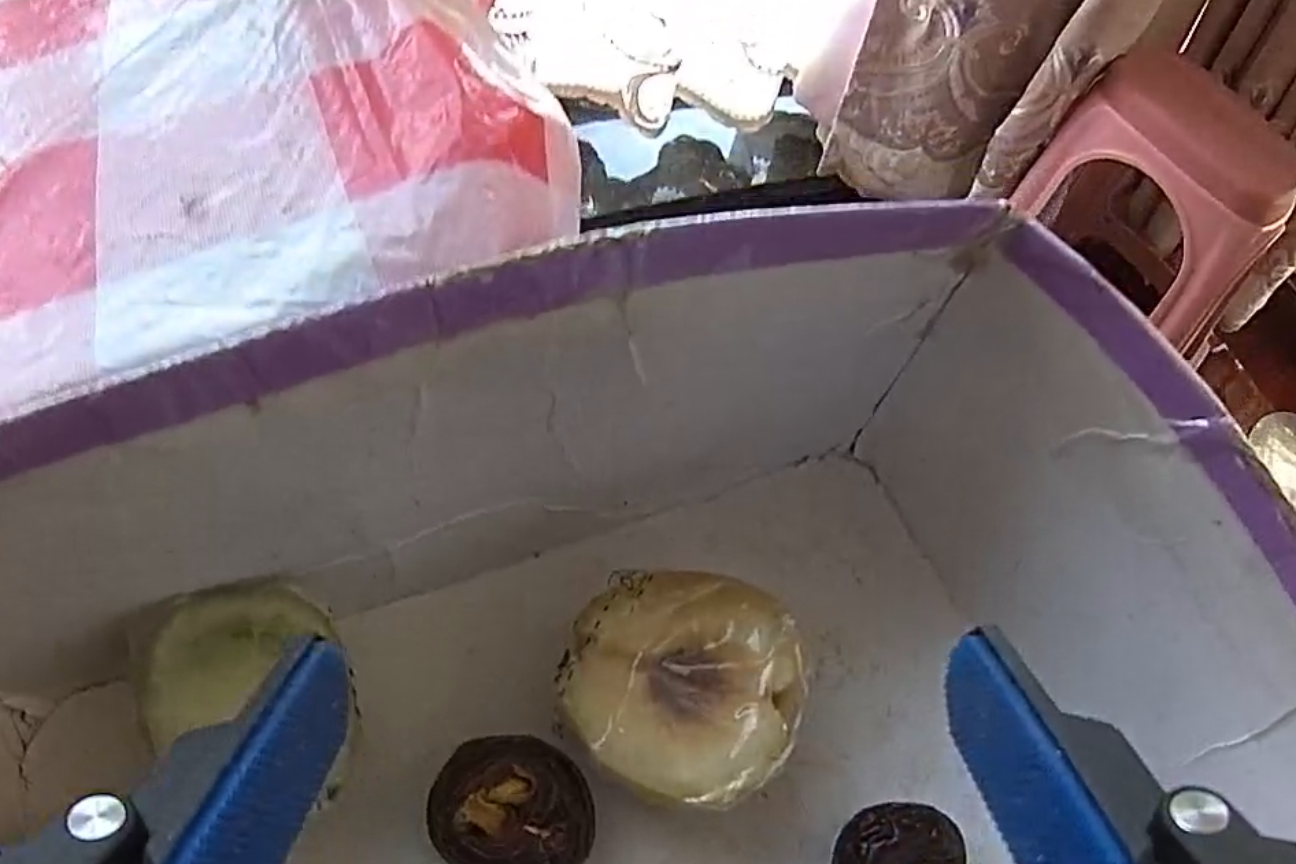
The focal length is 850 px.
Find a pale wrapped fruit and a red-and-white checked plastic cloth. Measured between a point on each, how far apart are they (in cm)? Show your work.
Pale wrapped fruit: at (685, 686), depth: about 20.0 cm
Red-and-white checked plastic cloth: at (11, 67), depth: about 18.0 cm
Difference across the image: about 26.0 cm
Depth difference = 20.0 - 18.0 = 2.0 cm
Distance = sqrt(difference across the image^2 + depth difference^2) = sqrt(26.0^2 + 2.0^2) = 26.1 cm
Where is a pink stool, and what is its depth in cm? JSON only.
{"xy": [1162, 163], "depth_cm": 78.7}
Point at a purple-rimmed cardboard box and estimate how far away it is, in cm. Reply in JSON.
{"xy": [408, 327], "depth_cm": 15.3}
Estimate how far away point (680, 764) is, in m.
0.188
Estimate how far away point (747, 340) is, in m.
0.205
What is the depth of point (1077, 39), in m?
0.783
